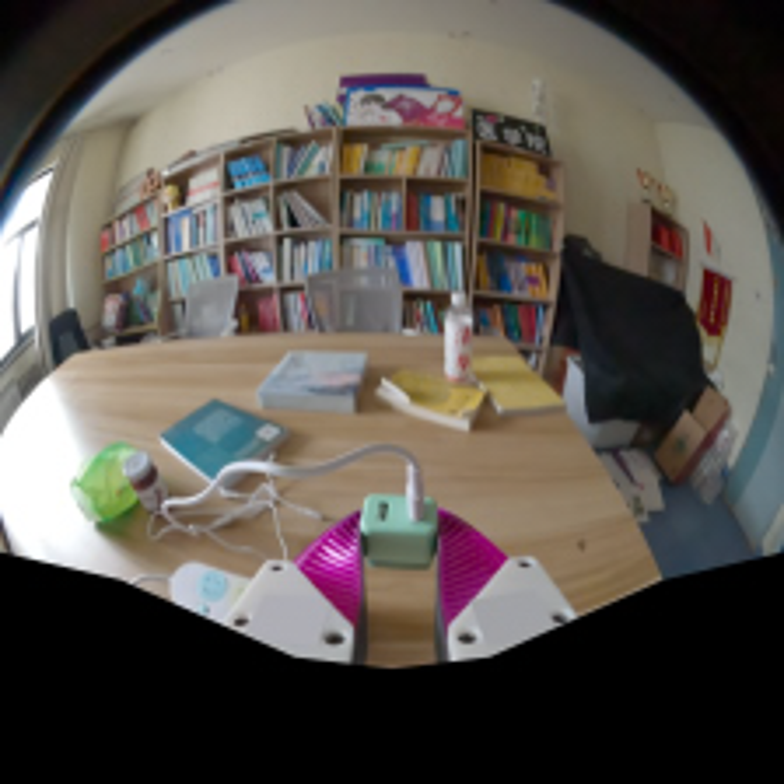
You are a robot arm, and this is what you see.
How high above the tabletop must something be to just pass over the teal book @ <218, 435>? 0.9 inches
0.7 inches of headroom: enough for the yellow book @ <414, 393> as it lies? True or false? false
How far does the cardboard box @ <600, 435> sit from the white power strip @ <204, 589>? 78.3 inches
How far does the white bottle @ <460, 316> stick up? 8.0 inches
